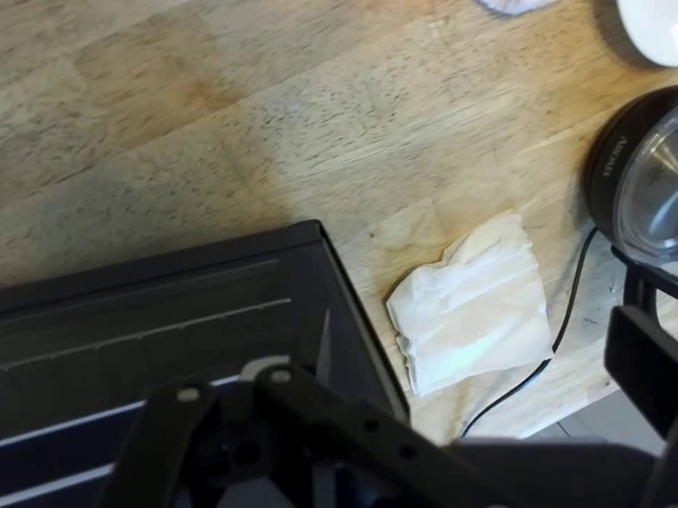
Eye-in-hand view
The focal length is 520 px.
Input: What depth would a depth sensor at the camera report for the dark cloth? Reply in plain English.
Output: I can't answer that: there isn't a dark cloth in the photo.
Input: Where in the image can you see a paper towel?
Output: (476,310)
